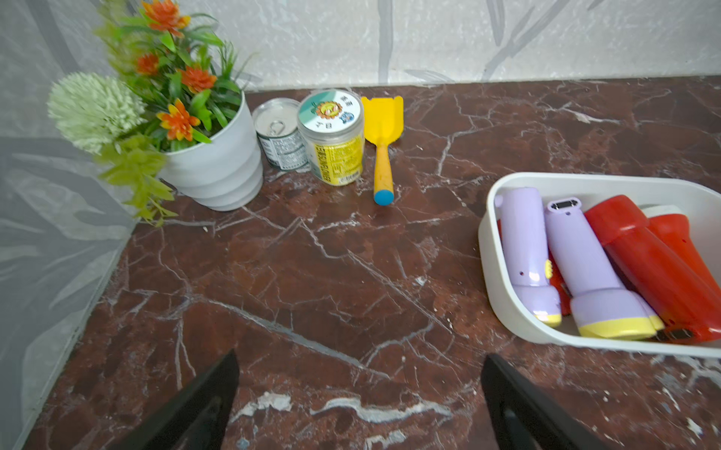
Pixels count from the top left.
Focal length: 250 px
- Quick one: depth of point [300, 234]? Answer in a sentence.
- Point [300, 234] sits about 32 centimetres away.
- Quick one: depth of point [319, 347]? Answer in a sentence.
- Point [319, 347] sits about 26 centimetres away.
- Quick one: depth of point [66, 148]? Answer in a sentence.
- Point [66, 148] sits about 32 centimetres away.
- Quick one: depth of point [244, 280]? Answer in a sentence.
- Point [244, 280] sits about 29 centimetres away.
